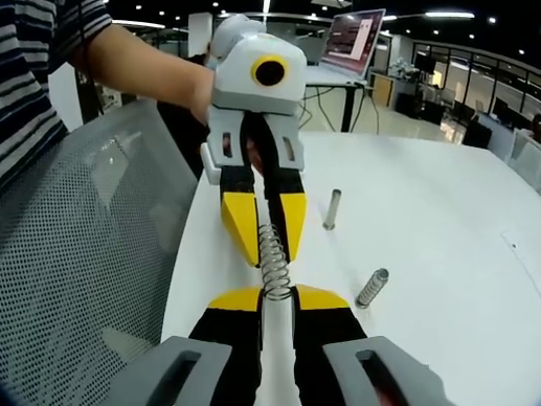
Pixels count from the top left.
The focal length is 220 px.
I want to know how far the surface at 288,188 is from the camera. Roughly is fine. 16 cm
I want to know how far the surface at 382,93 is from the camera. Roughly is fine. 420 cm
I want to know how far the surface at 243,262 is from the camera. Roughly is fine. 25 cm
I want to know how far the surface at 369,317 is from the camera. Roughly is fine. 19 cm
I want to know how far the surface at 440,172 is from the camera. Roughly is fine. 44 cm
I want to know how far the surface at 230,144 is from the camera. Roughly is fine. 16 cm
